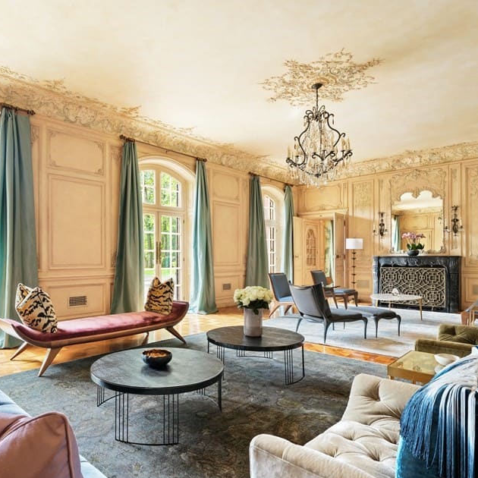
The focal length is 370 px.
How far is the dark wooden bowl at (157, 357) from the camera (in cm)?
228.5
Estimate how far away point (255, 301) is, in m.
3.19
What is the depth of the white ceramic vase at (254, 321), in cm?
318.6
